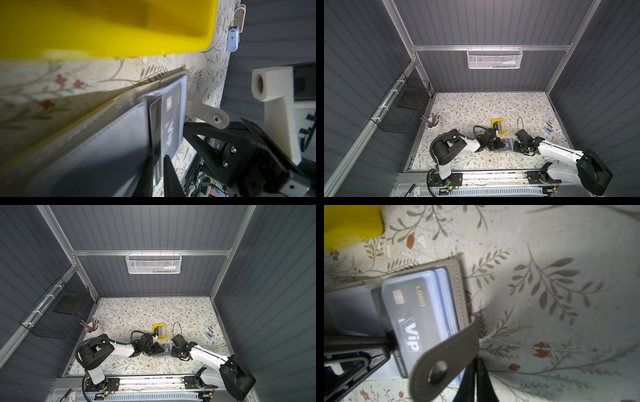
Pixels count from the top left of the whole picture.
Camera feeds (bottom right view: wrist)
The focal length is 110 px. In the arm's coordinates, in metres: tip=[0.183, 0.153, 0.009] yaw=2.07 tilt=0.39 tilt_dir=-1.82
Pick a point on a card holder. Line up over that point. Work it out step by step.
Card holder: at (459, 287)
Where the gripper would land: (476, 361)
Gap right in the picture ≈ -0.011 m
Gap up in the picture ≈ 0.061 m
Picture right, in the arm's axes = (cos(yaw), sin(yaw)) = (cos(2.07), sin(2.07)) = (-0.479, 0.878)
Picture up, in the arm's axes = (-sin(yaw), cos(yaw)) = (-0.878, -0.479)
Move = gap right × picture right + gap up × picture up = -0.011 × (-0.479, 0.878) + 0.061 × (-0.878, -0.479) = (-0.048, -0.039) m
Target = tip + move = (0.183, 0.153) + (-0.048, -0.039) = (0.135, 0.114) m
Distance to move = √((-0.048)² + (-0.039)²) = 0.062 m
Lined up already (within 0.02 m)? 0.062 ≥ 0.02, so no
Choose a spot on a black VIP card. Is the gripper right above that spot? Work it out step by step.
Black VIP card: at (409, 314)
Where the gripper would land: (476, 361)
Gap right in the picture ≈ -0.053 m
Gap up in the picture ≈ 0.040 m
Picture right, in the arm's axes = (cos(yaw), sin(yaw)) = (cos(2.07), sin(2.07)) = (-0.479, 0.878)
Picture up, in the arm's axes = (-sin(yaw), cos(yaw)) = (-0.878, -0.479)
Move = gap right × picture right + gap up × picture up = -0.053 × (-0.479, 0.878) + 0.040 × (-0.878, -0.479) = (-0.010, -0.066) m
Target = tip + move = (0.183, 0.153) + (-0.010, -0.066) = (0.173, 0.087) m
Distance to move = √((-0.010)² + (-0.066)²) = 0.067 m
Lined up (within 0.02 m)? 0.067 ≥ 0.02, so no
